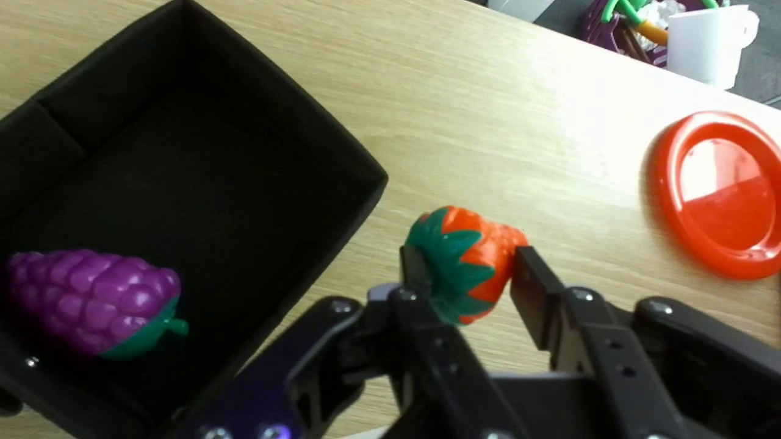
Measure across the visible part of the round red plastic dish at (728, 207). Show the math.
Physical size ≈ 13.2 cm
Edge pixels: (713, 111), (713, 272)
Size in the image = 272 - 111 = 161 px
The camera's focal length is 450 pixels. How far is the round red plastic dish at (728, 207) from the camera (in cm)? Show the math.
Depth = focal length · physical size / size in the image = 450 · 13.2 / 161 = 36.9 cm
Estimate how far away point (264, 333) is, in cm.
20.3
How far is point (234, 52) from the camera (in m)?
0.218
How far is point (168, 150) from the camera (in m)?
0.250
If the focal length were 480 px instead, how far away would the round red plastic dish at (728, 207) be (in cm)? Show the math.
Depth = focal length · physical size / size in the image = 480 · 13.2 / 161 = 39.4 cm
